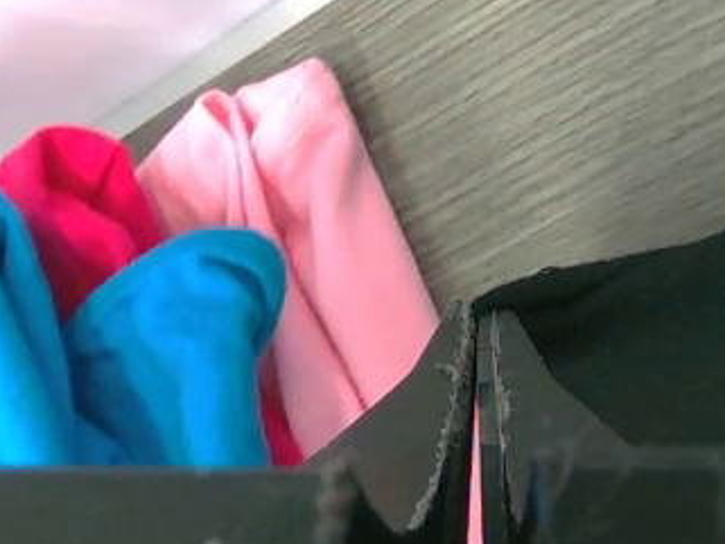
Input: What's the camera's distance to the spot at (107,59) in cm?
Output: 26.9 centimetres
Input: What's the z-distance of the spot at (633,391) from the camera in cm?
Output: 20.5 centimetres
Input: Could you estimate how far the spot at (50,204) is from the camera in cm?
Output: 21.1 centimetres
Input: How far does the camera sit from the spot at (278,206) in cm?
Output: 22.7 centimetres
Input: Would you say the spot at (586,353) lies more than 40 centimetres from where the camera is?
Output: no
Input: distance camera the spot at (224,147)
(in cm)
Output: 23.2 centimetres
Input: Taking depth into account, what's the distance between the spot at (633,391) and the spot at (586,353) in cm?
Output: 1.4 centimetres
